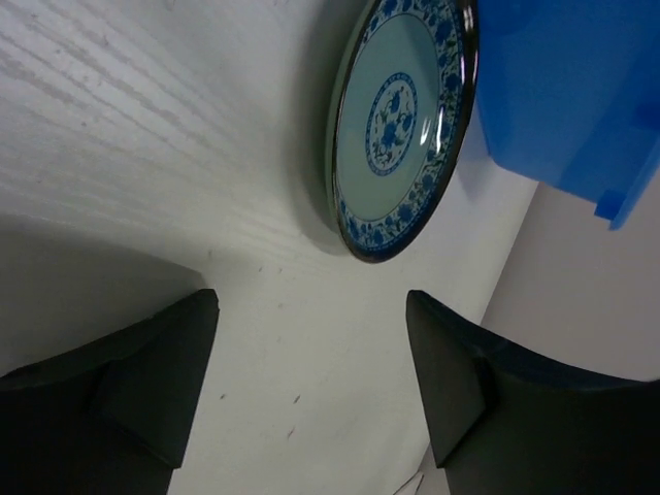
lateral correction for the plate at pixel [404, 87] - Right by 4 centimetres
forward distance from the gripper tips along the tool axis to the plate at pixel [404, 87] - 12 centimetres
